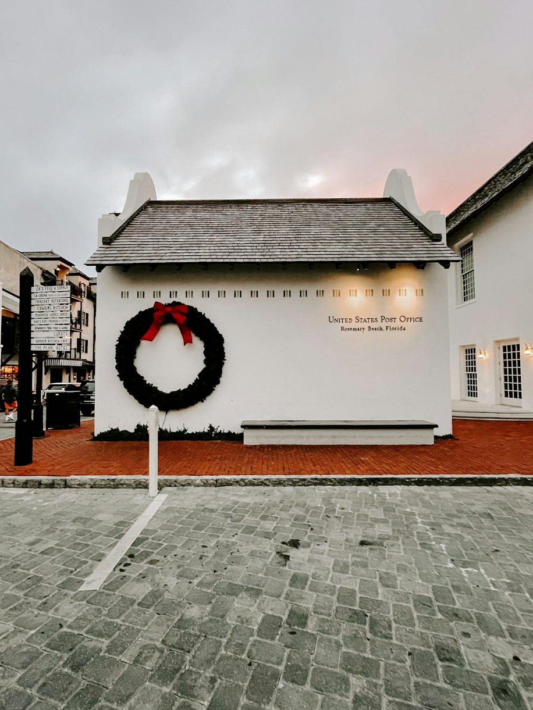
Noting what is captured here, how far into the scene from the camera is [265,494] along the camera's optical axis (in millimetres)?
5530

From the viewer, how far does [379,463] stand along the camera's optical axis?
695 centimetres

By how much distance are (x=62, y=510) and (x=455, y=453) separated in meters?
7.73

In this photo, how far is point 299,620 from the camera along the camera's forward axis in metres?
2.69

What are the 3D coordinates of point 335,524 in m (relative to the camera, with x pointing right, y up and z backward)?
(0.88, -2.17, -4.39)

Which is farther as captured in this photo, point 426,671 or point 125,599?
point 125,599

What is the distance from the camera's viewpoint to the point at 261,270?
975 centimetres

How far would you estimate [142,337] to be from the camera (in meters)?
9.42

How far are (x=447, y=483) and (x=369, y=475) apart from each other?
1327 mm

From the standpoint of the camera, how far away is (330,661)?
2.30 meters

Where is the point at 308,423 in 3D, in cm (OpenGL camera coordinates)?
(107, -175, -880)

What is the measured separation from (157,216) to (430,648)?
11956mm

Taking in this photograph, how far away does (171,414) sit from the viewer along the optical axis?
9515 mm

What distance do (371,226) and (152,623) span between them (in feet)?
34.9

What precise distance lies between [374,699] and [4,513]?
16.6 ft

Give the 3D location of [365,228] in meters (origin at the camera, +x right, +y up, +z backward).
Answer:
(2.95, 3.79, -10.36)

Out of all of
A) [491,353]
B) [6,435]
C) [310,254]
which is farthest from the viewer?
[491,353]

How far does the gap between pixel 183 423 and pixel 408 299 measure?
7.14 metres

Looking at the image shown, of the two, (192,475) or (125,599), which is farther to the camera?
(192,475)

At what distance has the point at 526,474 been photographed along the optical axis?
6129 millimetres

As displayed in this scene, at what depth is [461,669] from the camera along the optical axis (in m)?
2.25

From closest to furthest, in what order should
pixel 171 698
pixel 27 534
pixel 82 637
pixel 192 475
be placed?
pixel 171 698
pixel 82 637
pixel 27 534
pixel 192 475

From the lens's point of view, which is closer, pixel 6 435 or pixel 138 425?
pixel 138 425
